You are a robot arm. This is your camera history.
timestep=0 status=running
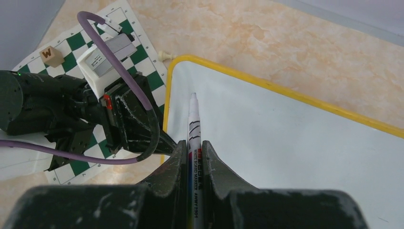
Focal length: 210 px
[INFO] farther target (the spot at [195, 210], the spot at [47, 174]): the spot at [47, 174]
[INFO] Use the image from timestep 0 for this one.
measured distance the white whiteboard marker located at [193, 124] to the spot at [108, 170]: 13.8 in
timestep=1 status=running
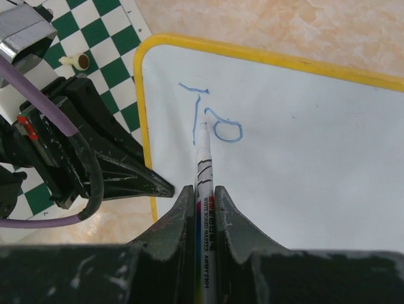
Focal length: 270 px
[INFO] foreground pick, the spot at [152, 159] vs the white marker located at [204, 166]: the white marker located at [204, 166]
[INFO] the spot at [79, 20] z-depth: 16.9 in
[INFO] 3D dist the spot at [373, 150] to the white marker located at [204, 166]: 4.3 in
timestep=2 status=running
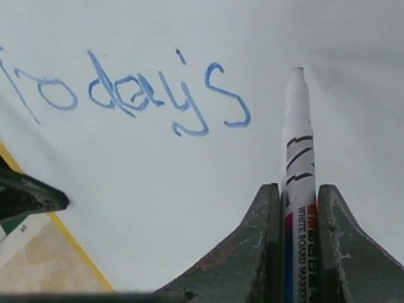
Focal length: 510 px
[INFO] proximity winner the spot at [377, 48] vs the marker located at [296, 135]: the marker located at [296, 135]
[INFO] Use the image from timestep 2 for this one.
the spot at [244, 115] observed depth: 8.9 in
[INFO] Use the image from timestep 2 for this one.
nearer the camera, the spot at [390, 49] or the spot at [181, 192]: the spot at [390, 49]
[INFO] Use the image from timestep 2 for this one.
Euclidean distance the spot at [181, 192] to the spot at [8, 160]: 4.4 in
